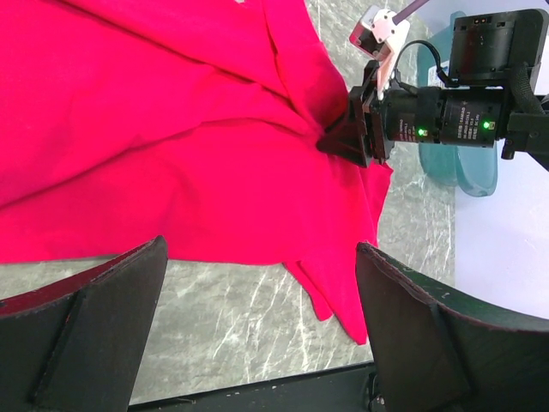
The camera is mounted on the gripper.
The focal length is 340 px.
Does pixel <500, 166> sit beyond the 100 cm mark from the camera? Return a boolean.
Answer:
false
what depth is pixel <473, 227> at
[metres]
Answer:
~0.789 m
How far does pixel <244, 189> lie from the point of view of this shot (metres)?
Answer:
~0.365 m
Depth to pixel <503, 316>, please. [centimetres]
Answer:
~7.0 cm
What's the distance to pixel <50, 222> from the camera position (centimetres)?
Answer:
~24.5 cm
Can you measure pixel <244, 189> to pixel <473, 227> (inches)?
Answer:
~26.1 in
